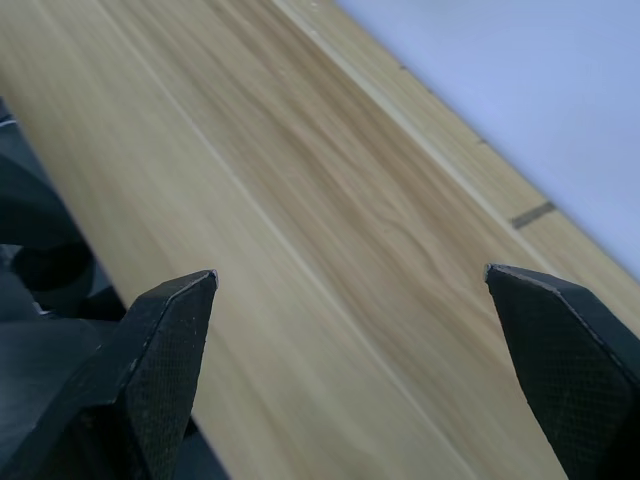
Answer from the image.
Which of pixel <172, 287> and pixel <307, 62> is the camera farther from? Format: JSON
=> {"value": "pixel <307, 62>"}
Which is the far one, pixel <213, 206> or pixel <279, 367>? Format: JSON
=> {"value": "pixel <213, 206>"}
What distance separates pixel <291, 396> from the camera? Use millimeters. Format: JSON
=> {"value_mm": 204}
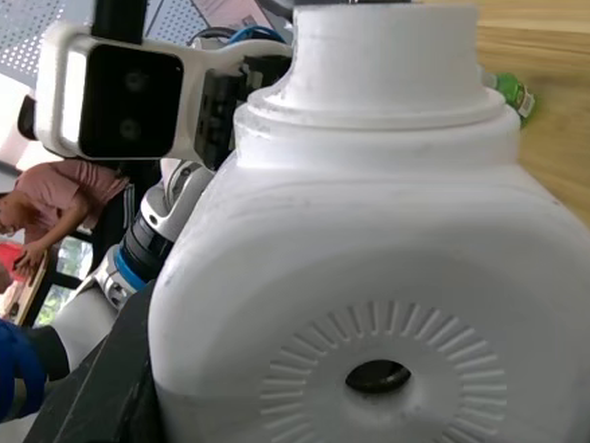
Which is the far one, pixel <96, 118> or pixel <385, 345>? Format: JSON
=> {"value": "pixel <96, 118>"}
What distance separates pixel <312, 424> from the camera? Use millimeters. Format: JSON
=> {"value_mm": 67}
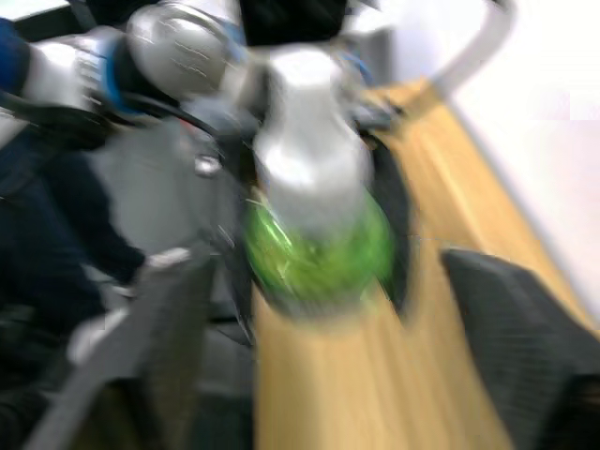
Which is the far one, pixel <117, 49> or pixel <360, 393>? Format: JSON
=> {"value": "pixel <360, 393>"}
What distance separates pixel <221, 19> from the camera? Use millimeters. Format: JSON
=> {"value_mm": 221}
